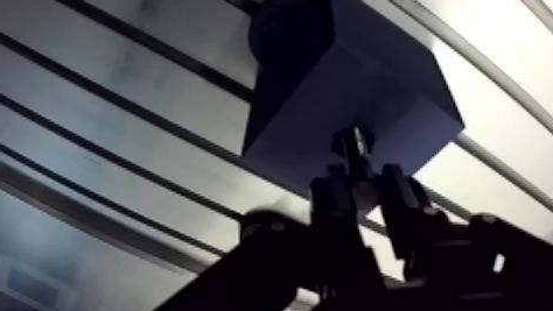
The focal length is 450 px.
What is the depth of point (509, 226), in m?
0.125
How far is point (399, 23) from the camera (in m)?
0.237
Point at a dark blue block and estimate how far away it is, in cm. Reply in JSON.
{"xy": [348, 75], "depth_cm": 17.9}
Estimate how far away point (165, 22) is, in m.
0.241
